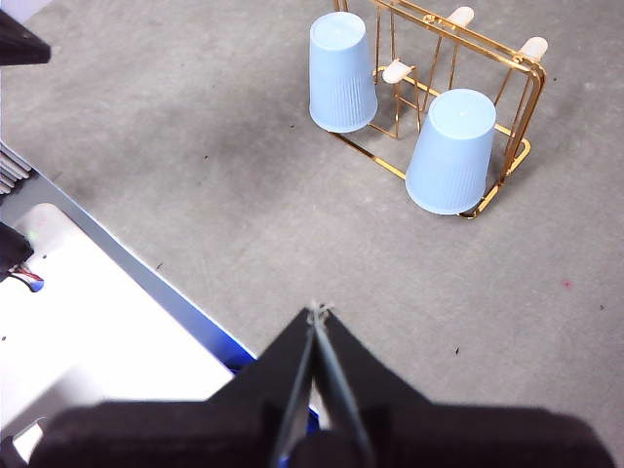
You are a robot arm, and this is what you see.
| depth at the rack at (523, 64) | 37.3cm |
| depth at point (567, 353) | 42.0cm |
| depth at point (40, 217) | 57.4cm |
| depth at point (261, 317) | 47.8cm |
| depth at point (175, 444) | 5.3cm |
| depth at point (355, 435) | 7.7cm |
